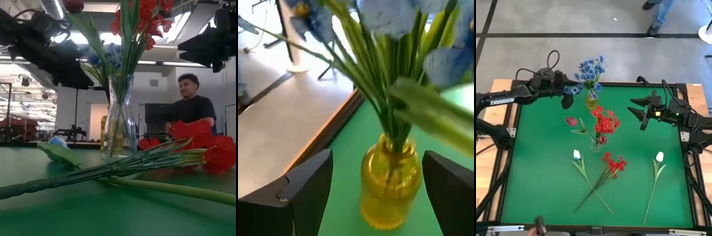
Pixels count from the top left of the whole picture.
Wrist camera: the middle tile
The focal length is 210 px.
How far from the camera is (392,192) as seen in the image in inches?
7.90

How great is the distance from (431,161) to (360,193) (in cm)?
22.6

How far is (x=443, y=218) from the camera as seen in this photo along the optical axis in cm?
8.3

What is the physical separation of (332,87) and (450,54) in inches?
76.53

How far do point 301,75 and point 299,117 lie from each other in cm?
64.3

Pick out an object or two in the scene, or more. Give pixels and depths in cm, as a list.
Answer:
- yellow vase (391, 180): 20.0 cm

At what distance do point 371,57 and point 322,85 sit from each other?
77.35 inches

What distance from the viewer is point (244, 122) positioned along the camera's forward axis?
67.35 inches

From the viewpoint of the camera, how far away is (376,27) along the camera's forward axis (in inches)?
4.34

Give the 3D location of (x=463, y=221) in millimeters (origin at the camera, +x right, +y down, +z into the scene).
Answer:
(36, 34, 69)

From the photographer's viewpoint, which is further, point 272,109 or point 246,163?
point 272,109

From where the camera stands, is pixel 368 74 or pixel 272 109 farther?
pixel 272 109

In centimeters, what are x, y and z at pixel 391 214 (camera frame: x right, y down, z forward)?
(3.9, 10.5, 22.7)

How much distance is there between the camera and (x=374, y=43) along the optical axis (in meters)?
0.13

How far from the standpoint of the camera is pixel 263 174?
1.35 m

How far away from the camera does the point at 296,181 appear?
68 millimetres

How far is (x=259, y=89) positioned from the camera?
6.675ft

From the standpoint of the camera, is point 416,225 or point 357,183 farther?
point 357,183
